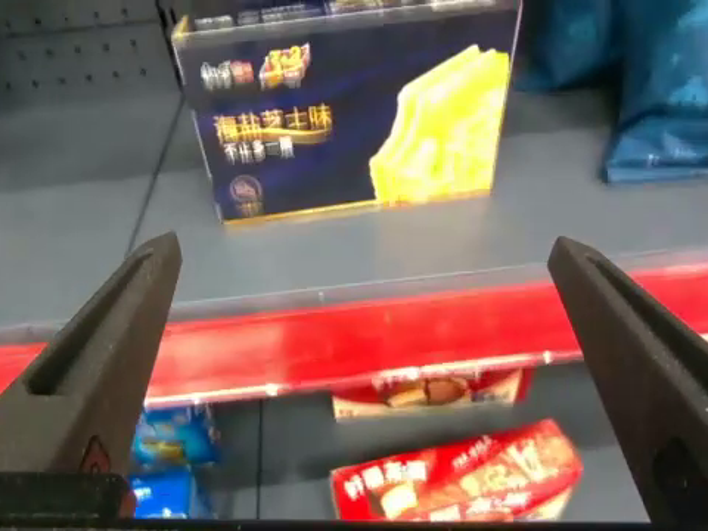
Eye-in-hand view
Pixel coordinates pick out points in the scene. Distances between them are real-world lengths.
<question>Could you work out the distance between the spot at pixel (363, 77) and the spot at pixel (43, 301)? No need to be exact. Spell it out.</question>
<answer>Twenty centimetres.</answer>
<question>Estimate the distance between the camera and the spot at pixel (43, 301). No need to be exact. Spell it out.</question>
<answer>Twenty-four centimetres.</answer>
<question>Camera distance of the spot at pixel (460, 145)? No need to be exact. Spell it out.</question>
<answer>Twenty-eight centimetres.</answer>
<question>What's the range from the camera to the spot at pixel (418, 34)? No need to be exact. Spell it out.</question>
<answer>Twenty-five centimetres.</answer>
